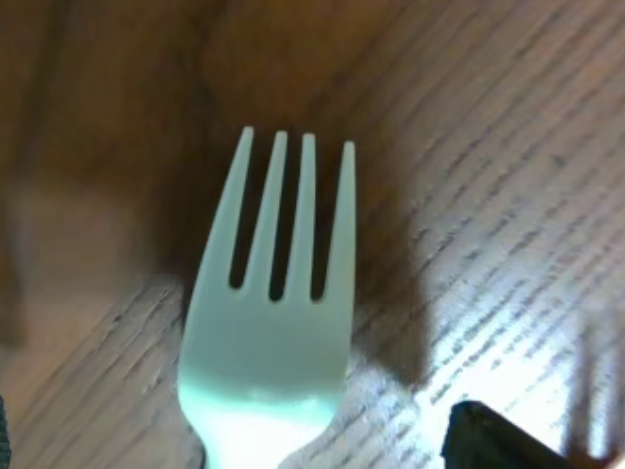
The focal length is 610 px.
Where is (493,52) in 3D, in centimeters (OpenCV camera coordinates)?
(2.6, -2.6, 9.3)

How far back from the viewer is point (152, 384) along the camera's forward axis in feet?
0.353

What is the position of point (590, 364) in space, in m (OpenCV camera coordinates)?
(0.046, 0.022, 0.111)

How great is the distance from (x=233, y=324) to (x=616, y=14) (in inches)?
2.78

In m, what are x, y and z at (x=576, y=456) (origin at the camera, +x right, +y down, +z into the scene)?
(0.046, 0.039, 0.118)

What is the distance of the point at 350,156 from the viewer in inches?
3.74

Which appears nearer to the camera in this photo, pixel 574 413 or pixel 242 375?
pixel 242 375

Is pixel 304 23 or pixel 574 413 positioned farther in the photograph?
pixel 574 413

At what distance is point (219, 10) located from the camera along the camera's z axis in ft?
0.287

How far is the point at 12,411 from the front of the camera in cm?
10.8

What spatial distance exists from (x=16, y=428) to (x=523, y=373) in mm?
92

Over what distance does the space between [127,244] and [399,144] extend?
46 mm

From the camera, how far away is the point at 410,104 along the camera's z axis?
0.310ft

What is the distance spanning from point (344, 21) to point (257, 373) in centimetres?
5.4

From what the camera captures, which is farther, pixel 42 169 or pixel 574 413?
pixel 574 413

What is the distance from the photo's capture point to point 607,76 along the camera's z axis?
0.095m

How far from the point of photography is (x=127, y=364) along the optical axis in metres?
0.106

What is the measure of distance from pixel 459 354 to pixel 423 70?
1.89 inches

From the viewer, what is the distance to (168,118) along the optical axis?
0.092 meters

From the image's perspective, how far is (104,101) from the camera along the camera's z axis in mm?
90

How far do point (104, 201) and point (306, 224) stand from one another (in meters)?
0.033
